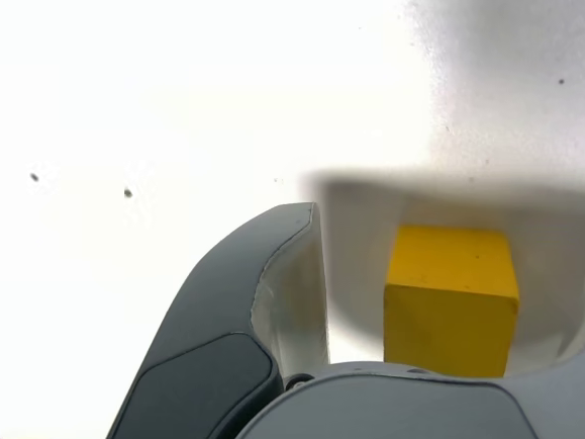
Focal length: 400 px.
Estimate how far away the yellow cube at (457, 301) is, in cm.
11.3
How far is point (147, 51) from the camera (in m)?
0.150
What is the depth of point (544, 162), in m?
0.129
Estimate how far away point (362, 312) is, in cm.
18.5
